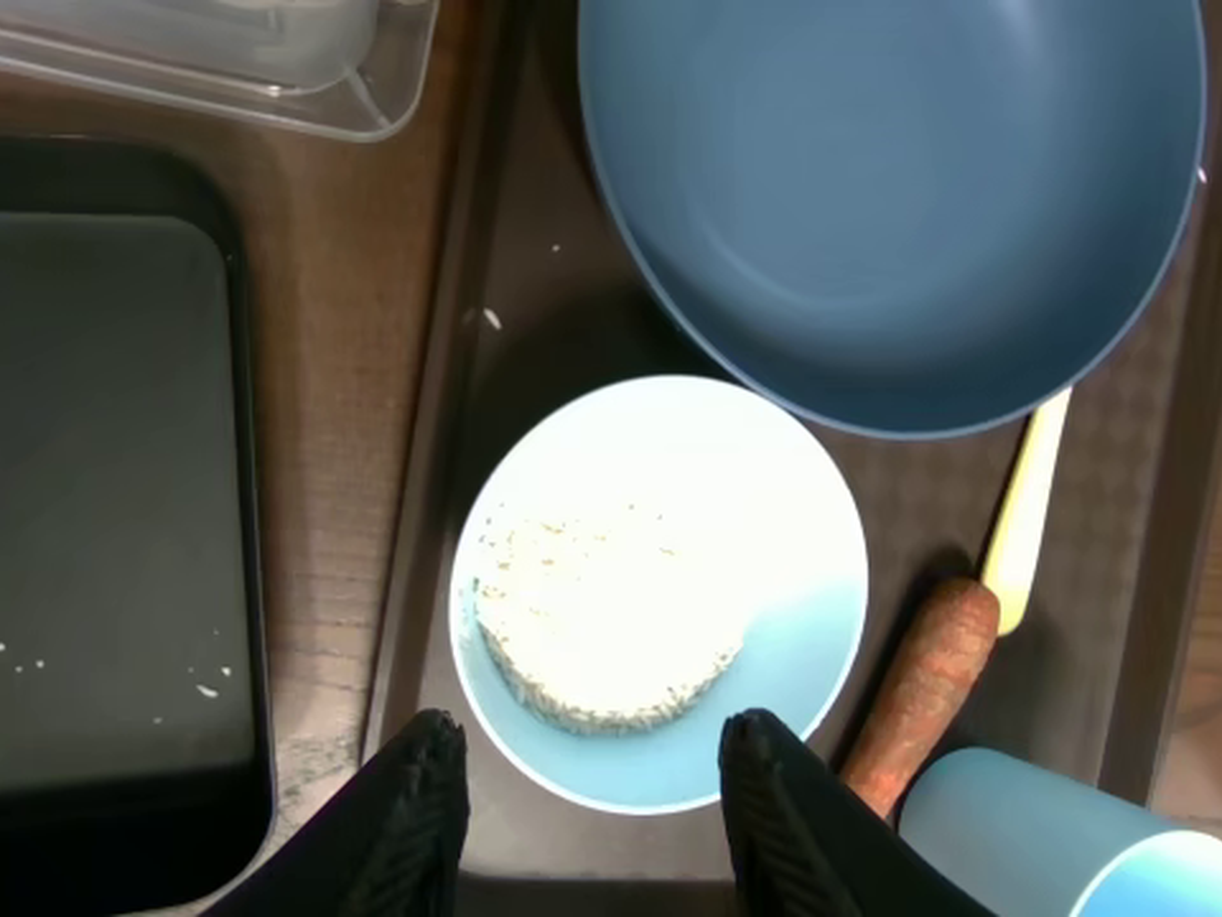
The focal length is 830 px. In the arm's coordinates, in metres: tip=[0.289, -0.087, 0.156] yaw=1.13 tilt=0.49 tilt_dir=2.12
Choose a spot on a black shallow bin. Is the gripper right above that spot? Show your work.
Black shallow bin: at (21, 383)
Where the gripper would land: (446, 564)
Gap right in the image ~ -0.109 m
Gap up in the image ~ 0.047 m
Image right, in the arm's axes = (cos(yaw), sin(yaw)) = (cos(1.13), sin(1.13)) = (0.427, 0.904)
Image up, in the arm's axes = (-sin(yaw), cos(yaw)) = (-0.904, 0.427)
Move = gap right * image right + gap up * image up = -0.109 * (0.427, 0.904) + 0.047 * (-0.904, 0.427) = (-0.089, -0.078) m
New position = tip + move = (0.289, -0.087) + (-0.089, -0.078) = (0.200, -0.165) m
Length of the move = sqrt((-0.089)**2 + (-0.078)**2) = 0.118 m
Lined up (within 0.02 m)? 0.118 >= 0.02, so no
